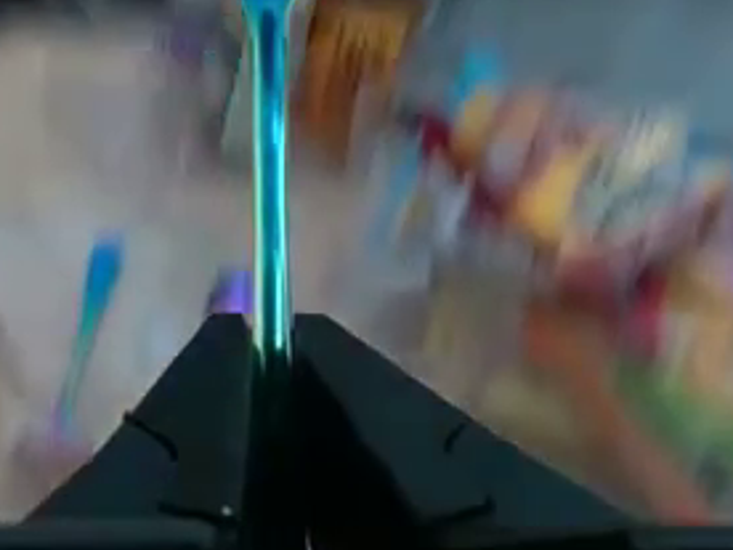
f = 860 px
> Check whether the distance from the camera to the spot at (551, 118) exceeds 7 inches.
yes
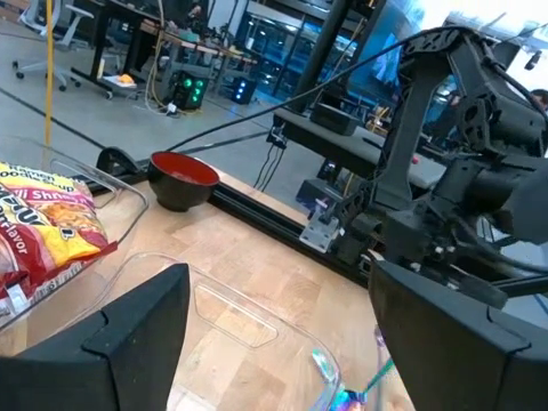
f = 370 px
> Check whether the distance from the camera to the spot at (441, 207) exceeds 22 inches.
no
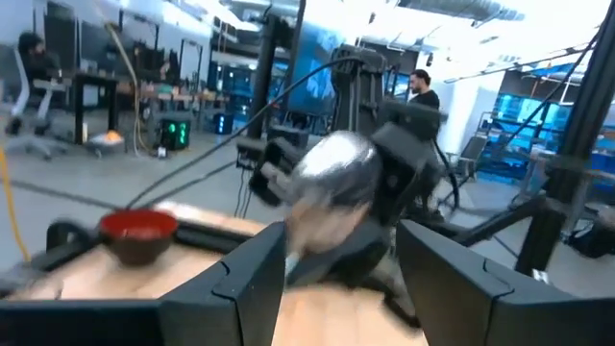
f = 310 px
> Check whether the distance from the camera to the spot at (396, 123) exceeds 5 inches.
yes
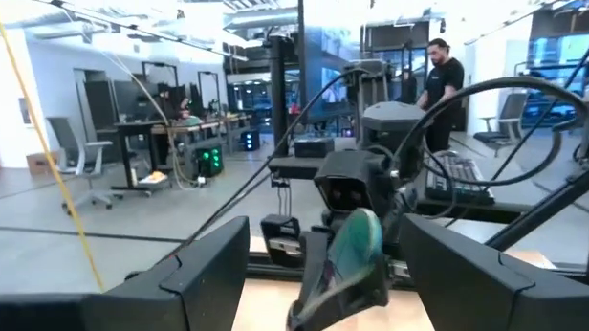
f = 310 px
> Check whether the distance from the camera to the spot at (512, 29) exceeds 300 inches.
no
